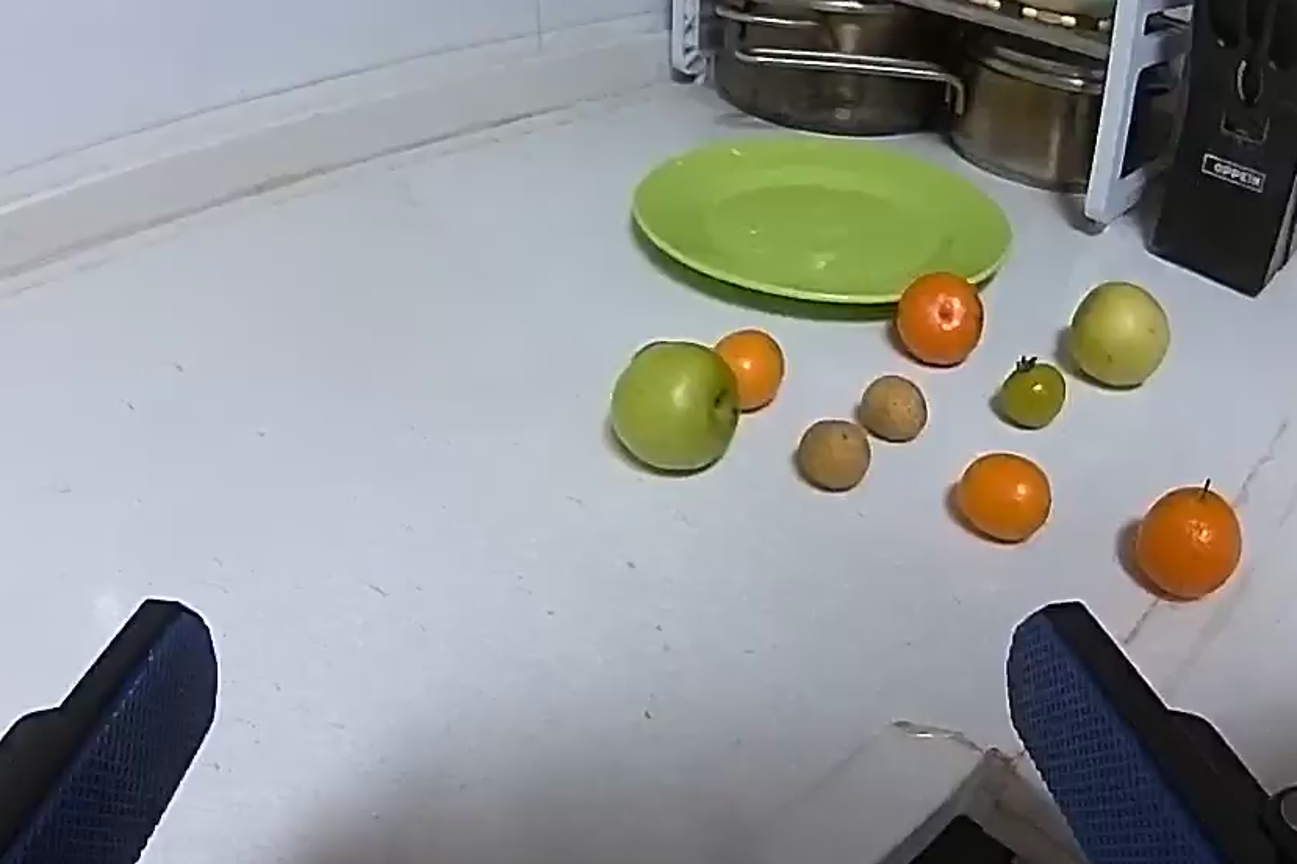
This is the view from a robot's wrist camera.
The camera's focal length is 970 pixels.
What's the minimum gripper opening that fits around the green apple at (673, 406)?
5.0cm

Between the black knife block and the yellow-green apple at (1117, 334), what's closest to the camera?
the yellow-green apple

Which is farther out, the green plate or the green apple at (673, 406)?
the green plate

Give the depth of the small green tomato relative to the camera.
38.8cm

